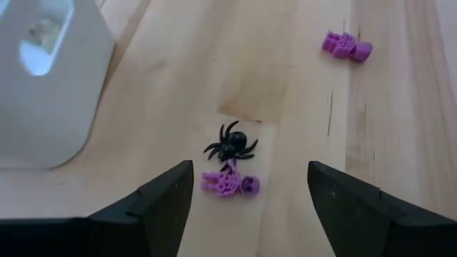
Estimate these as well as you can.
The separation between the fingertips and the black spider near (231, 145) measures 4.0 centimeters.
